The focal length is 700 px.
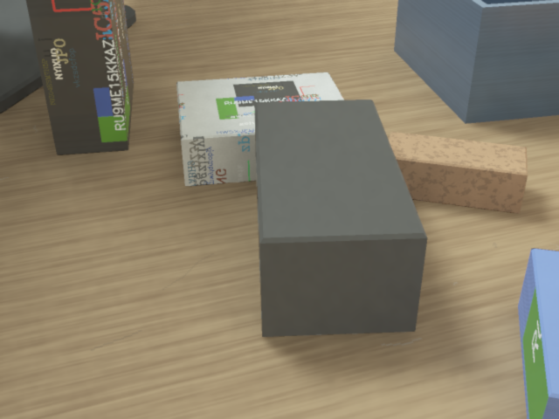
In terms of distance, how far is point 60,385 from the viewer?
230 mm

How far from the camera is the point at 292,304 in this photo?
9.45 inches

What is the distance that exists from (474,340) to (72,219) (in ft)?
0.595

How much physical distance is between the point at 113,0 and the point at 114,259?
147 mm

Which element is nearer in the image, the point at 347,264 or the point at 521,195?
the point at 347,264

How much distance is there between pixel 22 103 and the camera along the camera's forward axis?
42.6 centimetres

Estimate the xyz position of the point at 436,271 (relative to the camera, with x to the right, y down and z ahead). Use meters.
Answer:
(0.063, 0.025, 0.281)

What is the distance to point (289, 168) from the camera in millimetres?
265

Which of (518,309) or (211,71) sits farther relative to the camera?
(211,71)

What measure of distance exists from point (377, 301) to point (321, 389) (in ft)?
0.119

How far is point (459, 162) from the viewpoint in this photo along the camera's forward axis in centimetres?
31.4

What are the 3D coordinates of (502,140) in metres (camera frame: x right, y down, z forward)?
(0.122, -0.037, 0.379)

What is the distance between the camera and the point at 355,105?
31.5 cm

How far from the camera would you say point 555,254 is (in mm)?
243

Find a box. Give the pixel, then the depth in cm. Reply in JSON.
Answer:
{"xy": [462, 171], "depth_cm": 31.3}

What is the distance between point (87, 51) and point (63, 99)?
28 millimetres

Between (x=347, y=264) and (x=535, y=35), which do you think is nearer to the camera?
(x=347, y=264)

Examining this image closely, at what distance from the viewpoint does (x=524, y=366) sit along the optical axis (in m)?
0.232
